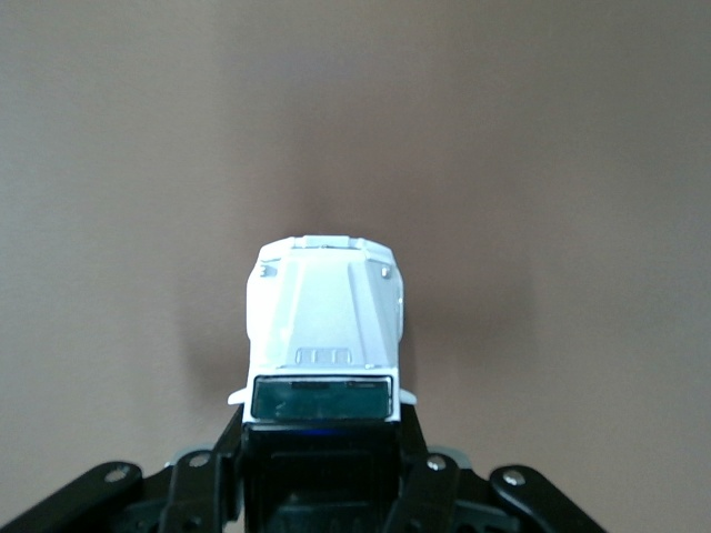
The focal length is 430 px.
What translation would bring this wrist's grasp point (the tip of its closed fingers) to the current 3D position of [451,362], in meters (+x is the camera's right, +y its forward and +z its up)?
(0.050, 0.017, 0.020)

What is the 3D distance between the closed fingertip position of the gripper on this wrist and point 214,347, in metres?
0.056

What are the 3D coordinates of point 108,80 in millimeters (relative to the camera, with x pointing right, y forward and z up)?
(-100, 170, 75)

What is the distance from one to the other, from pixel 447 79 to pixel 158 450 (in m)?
0.194

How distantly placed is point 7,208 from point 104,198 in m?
0.037

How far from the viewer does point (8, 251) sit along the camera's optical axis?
0.551 ft

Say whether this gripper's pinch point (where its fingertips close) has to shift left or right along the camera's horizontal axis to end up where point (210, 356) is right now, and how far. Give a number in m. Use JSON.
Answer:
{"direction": "left", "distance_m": 0.049}

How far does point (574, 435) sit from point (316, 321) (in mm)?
131

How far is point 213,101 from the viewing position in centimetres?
17.3

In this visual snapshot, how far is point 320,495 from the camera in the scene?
11.8 cm

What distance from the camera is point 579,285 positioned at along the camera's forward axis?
185mm

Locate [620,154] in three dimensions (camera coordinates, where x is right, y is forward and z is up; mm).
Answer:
(115, 186, 50)

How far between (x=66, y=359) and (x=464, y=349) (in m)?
0.162

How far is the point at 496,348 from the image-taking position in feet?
0.599

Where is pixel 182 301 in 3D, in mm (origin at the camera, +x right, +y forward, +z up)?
(-71, 173, -13)

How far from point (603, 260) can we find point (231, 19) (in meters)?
0.187

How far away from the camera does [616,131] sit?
0.611 feet

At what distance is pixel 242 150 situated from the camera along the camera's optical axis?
17.4cm

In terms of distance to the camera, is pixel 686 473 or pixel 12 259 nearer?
pixel 12 259

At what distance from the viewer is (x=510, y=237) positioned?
0.183 meters

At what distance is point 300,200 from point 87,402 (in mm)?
118

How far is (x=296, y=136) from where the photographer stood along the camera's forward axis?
0.176 meters

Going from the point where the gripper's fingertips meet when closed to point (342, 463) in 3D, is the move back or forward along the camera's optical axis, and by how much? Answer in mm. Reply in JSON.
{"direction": "back", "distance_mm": 44}
